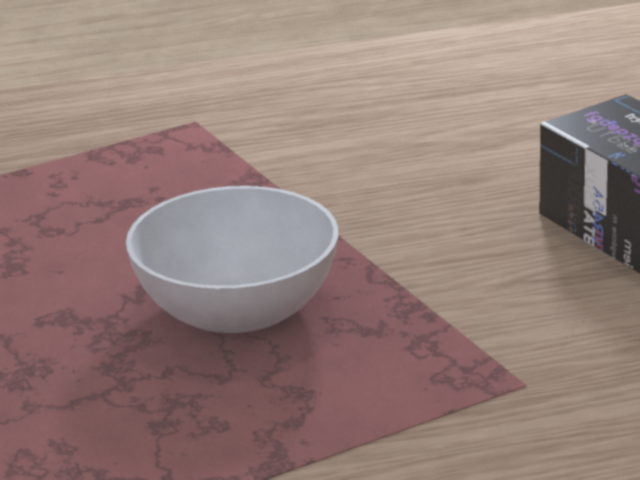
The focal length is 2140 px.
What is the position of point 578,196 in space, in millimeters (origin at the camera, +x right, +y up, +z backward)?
(167, 28, -1387)

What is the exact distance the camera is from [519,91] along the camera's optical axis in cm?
160.3

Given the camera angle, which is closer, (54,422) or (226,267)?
(54,422)

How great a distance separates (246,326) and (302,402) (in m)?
0.070

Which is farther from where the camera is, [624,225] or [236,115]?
[236,115]

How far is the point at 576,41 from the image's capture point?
168.0 cm

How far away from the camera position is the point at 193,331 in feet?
4.314

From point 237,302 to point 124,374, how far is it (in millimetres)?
81

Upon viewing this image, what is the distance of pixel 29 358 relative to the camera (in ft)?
4.247

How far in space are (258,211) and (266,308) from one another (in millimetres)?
114

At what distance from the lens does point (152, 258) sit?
1339 millimetres

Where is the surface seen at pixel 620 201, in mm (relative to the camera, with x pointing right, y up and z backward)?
(189, 24, -1351)

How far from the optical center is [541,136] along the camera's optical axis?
1403mm

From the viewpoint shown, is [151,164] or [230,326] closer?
[230,326]

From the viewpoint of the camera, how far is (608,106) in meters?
1.416

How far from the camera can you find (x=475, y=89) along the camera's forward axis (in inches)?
63.35

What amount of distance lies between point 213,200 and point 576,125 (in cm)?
24.1
